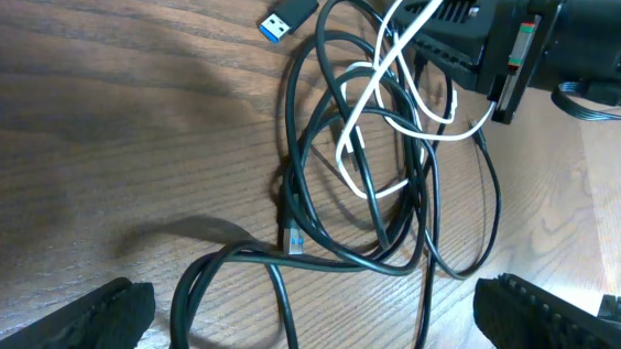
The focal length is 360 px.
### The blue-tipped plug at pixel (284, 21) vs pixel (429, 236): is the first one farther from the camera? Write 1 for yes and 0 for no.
0

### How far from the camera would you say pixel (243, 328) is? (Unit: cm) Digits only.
16.1

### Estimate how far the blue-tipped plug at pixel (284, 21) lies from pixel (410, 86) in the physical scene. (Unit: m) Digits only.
0.121

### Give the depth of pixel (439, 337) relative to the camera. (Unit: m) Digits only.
0.275

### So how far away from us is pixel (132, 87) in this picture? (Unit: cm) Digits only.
13.8

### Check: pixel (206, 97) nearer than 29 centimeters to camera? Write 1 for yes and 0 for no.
1

